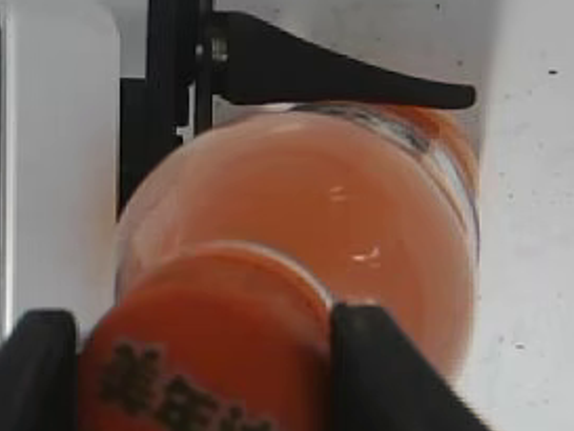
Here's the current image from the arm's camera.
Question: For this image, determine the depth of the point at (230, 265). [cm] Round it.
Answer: about 12 cm

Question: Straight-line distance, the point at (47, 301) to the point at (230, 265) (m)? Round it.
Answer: about 0.08 m

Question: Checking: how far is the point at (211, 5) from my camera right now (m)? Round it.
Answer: about 0.27 m

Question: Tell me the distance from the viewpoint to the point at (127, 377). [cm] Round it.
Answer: about 11 cm

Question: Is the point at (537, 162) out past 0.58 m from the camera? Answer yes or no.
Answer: no

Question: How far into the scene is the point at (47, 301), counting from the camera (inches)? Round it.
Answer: about 8 in

